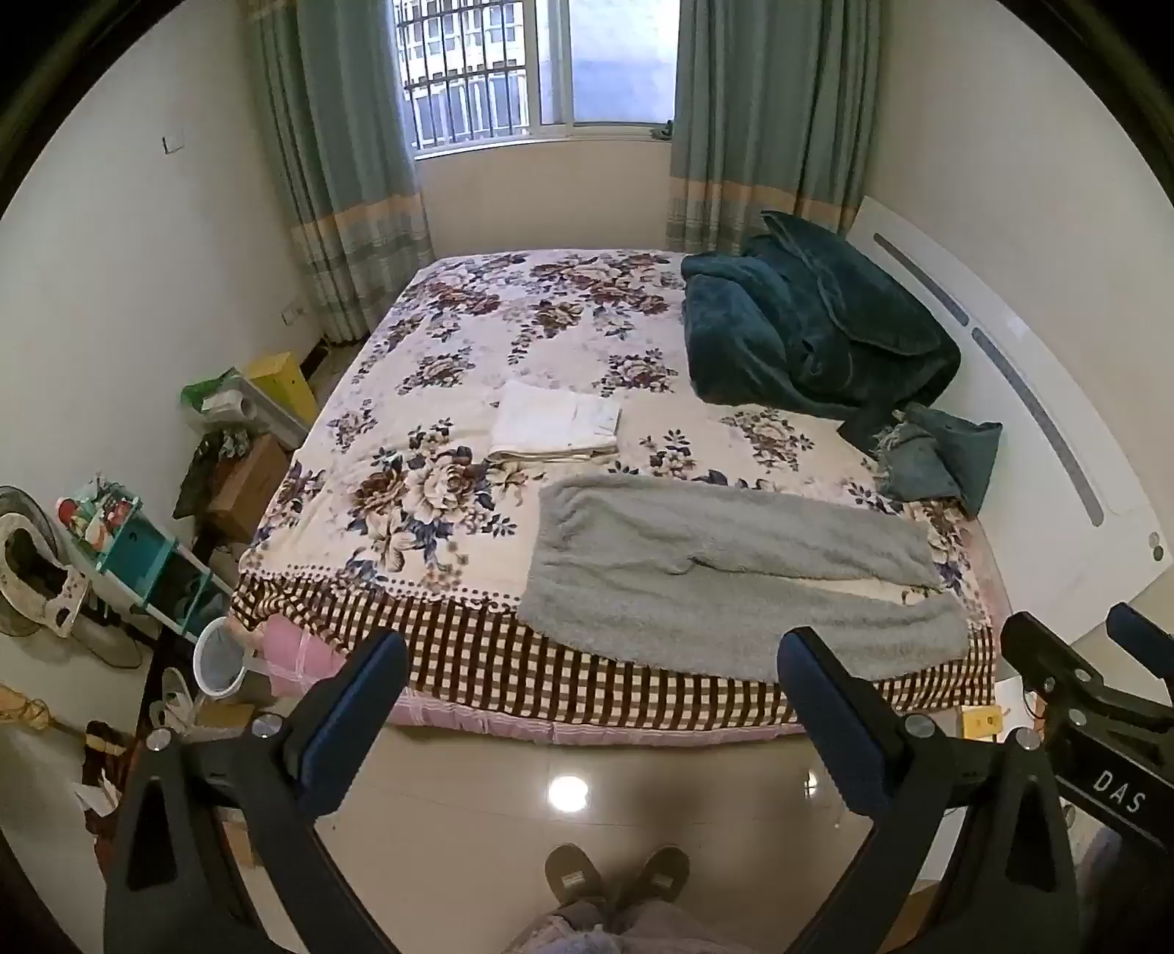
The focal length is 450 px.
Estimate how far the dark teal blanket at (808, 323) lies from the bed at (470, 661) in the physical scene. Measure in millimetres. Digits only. 1062
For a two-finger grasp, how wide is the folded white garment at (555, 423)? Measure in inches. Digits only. 10.8
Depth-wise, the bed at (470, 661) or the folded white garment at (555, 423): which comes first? bed
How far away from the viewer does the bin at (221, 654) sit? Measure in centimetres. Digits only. 99.1
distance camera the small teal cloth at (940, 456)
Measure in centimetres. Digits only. 89.3
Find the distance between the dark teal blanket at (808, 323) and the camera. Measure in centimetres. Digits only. 98.2
